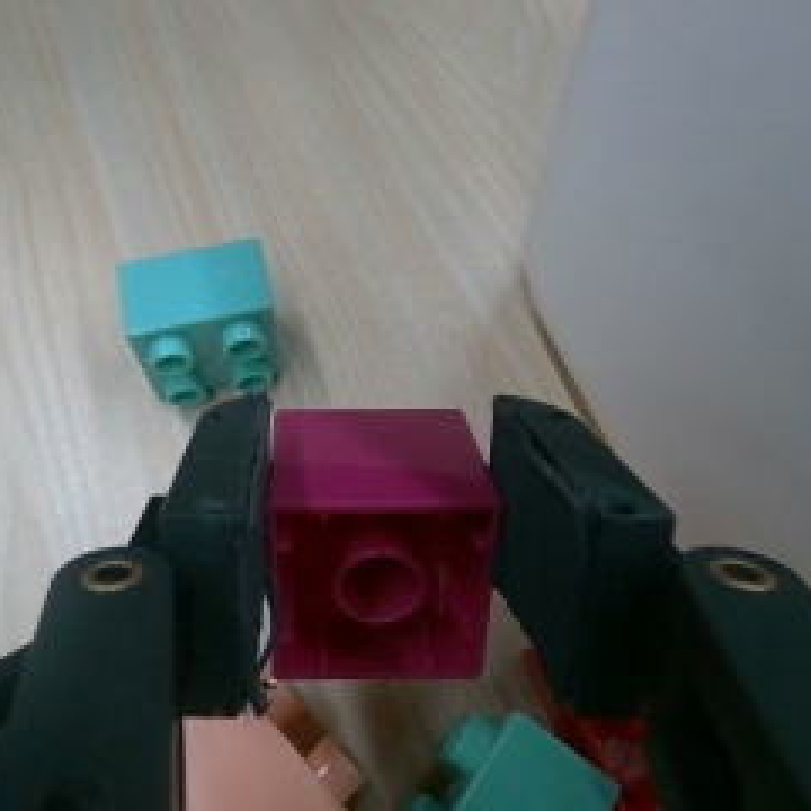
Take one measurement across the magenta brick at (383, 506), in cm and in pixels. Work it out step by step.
Physical size ≈ 3.6 cm
Opposite edges: (383, 410), (383, 677)
Size in pixels = 677 - 410 = 267 px
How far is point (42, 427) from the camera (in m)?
0.178
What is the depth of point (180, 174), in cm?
21.1
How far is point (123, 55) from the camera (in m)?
0.234
